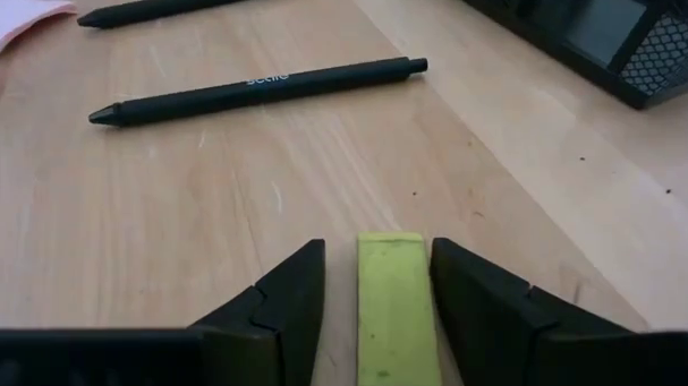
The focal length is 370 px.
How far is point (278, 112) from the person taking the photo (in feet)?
0.47

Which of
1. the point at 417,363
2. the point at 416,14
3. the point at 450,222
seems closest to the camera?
the point at 417,363

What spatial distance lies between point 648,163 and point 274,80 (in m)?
0.14

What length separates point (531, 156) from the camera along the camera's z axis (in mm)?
130

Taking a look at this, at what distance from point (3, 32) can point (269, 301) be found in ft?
0.67

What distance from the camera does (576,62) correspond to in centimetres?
16.0

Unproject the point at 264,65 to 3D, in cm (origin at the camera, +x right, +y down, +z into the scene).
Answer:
(-3.5, -5.7, 16.3)

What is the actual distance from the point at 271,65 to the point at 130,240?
9.5 cm

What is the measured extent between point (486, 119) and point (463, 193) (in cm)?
4.0

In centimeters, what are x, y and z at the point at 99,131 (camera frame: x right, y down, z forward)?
(-9.2, -2.3, 13.7)

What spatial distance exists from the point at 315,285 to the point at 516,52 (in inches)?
5.88

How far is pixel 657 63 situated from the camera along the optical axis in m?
0.15

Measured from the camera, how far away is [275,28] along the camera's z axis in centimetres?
18.2

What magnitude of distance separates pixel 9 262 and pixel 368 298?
0.10 m

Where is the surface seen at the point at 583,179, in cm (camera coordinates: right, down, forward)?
(8.1, -0.5, 12.4)

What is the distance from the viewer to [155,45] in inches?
6.81

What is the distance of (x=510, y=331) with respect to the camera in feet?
0.21

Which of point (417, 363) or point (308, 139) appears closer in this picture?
point (417, 363)

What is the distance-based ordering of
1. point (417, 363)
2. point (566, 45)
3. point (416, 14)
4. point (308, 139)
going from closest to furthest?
point (417, 363)
point (308, 139)
point (566, 45)
point (416, 14)

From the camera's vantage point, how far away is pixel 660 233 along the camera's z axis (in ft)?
0.36

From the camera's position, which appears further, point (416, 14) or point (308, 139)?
point (416, 14)

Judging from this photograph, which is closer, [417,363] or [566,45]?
[417,363]

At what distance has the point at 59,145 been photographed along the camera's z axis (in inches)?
5.22
